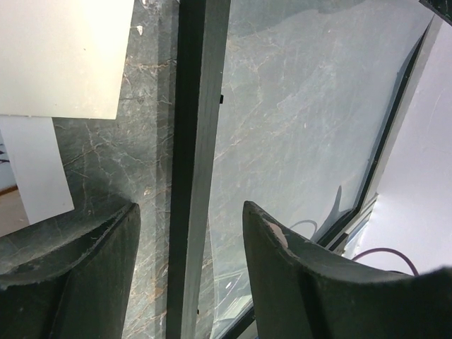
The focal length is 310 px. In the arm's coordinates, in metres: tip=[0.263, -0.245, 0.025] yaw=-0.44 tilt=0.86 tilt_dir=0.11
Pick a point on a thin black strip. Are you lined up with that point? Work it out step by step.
Thin black strip: at (203, 21)
Spot straight below the gripper: (161, 193)
Gap right in the image ≈ 0.015 m
Gap up in the image ≈ 0.082 m
Image right, in the arm's axes = (cos(yaw), sin(yaw)) = (cos(-0.44), sin(-0.44)) = (0.905, -0.426)
Image up, in the arm's axes = (-sin(yaw), cos(yaw)) = (0.426, 0.905)
Move = gap right × image right + gap up × image up = 0.015 × (0.905, -0.426) + 0.082 × (0.426, 0.905) = (0.049, 0.068) m
Target = tip + move = (0.263, -0.245) + (0.049, 0.068) = (0.312, -0.177) m
Length of the move = √(0.049² + 0.068²) = 0.084 m
Lined up (within 0.02 m)? 0.084 ≥ 0.02, so no
